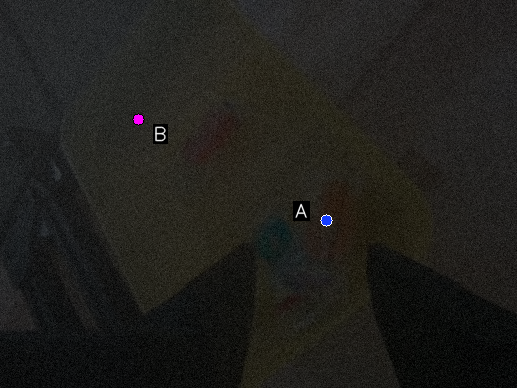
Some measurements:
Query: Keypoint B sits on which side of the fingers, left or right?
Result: Left, no doubt.
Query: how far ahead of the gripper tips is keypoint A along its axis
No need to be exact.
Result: 6 cm more.
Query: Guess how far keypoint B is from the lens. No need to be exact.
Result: Maybe 23 cm.
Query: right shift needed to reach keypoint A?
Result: Yes.
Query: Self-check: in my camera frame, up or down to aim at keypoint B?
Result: Camera frame says up.
